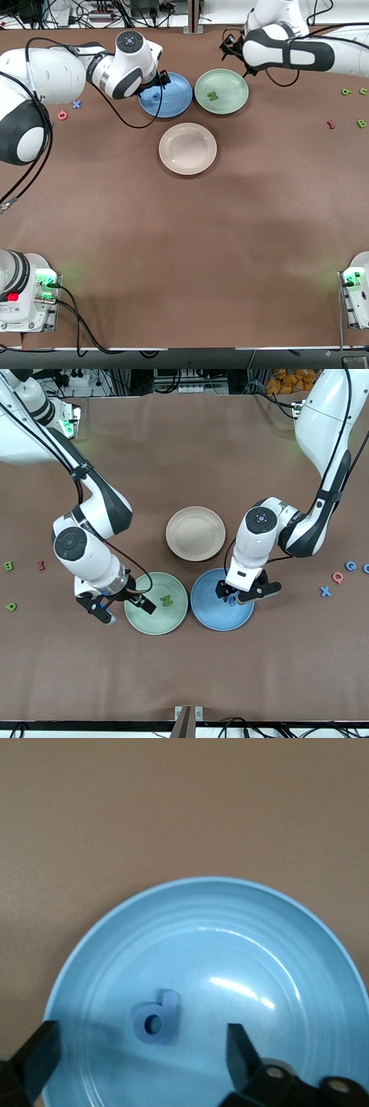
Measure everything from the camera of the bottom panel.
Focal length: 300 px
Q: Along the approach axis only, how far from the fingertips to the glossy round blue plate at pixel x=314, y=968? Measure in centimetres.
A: 3.3 cm
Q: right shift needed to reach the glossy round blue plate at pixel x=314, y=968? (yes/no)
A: Yes
